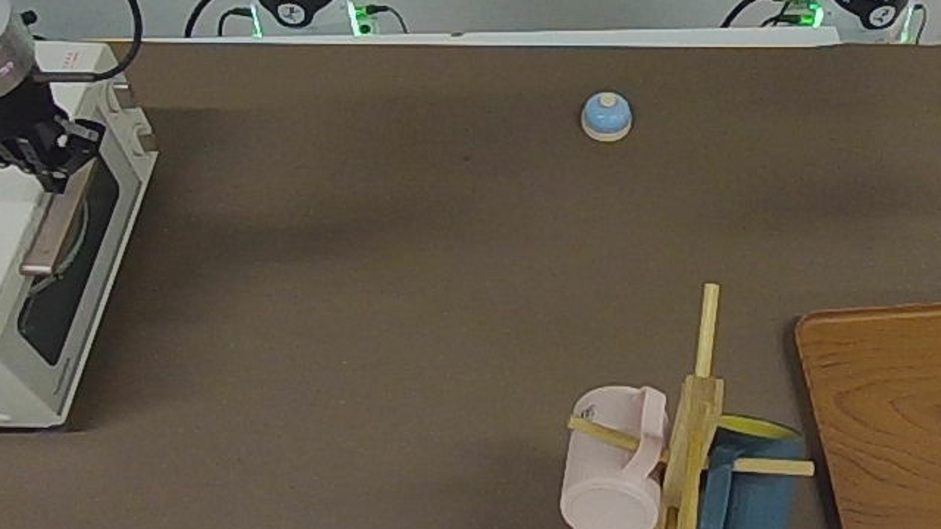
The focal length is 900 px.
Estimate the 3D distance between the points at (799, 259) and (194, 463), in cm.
68.2
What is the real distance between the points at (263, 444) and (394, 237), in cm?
27.3
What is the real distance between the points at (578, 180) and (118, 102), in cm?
51.8
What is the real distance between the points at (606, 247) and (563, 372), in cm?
16.5
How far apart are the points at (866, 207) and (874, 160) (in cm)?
7.5
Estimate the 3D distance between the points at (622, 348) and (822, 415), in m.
0.218
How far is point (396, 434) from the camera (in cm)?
91.8
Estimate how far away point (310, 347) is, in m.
0.970
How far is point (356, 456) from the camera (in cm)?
90.1
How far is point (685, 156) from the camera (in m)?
1.134
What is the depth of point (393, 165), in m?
1.117
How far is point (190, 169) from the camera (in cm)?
110.6
